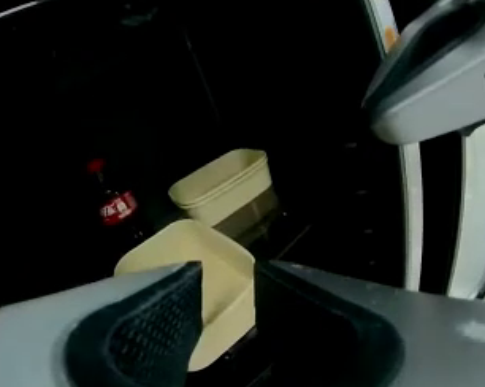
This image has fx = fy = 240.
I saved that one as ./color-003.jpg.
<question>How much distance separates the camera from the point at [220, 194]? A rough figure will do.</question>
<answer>Around 347 mm.</answer>
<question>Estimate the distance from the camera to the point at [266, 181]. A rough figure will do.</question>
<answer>The point at [266, 181] sits about 404 mm away.</answer>
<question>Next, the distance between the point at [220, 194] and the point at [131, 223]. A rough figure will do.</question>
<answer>About 134 mm, straight-line.</answer>
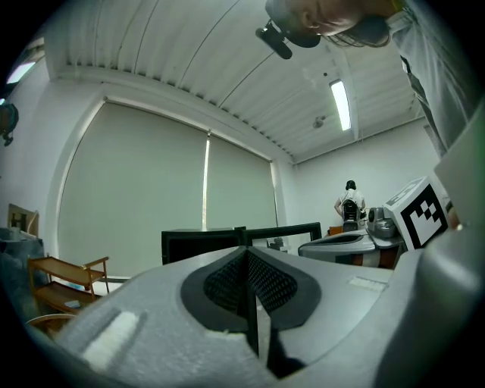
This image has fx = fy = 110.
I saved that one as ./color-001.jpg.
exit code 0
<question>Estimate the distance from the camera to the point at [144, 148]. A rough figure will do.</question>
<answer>1091 mm, roughly.</answer>
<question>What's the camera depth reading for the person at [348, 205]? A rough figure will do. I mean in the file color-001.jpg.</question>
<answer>1691 mm from the camera.</answer>
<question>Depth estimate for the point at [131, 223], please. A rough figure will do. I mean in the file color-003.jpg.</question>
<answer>Around 314 mm.</answer>
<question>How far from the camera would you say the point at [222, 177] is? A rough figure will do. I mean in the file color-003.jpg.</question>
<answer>I'd estimate 448 mm.</answer>
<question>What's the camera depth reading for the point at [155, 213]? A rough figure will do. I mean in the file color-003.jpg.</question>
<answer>413 mm or so.</answer>
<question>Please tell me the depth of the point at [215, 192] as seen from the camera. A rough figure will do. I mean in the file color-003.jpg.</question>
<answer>About 341 mm from the camera.</answer>
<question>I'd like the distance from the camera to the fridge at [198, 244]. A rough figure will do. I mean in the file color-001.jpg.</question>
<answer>Depth: 483 mm.</answer>
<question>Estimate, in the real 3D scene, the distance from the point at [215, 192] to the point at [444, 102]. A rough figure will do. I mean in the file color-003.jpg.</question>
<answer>Estimated: 290 mm.</answer>
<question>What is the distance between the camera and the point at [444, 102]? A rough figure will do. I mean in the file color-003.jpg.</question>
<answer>Around 85 mm.</answer>
